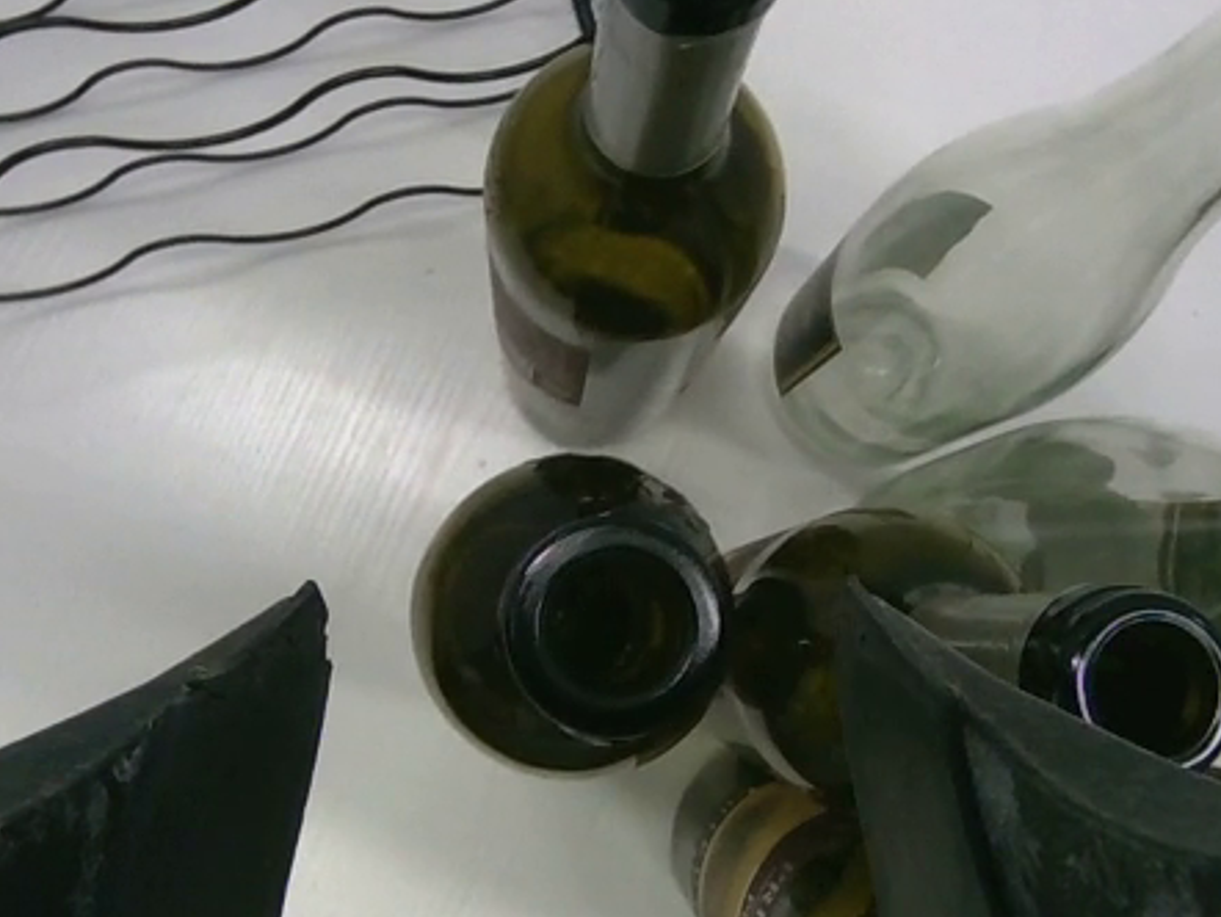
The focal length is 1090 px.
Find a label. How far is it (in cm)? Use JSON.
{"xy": [556, 365], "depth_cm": 31.4}
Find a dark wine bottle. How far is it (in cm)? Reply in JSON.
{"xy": [772, 863], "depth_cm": 27.9}
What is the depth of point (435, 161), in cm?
45.1
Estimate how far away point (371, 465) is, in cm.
43.2
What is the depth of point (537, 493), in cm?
23.4
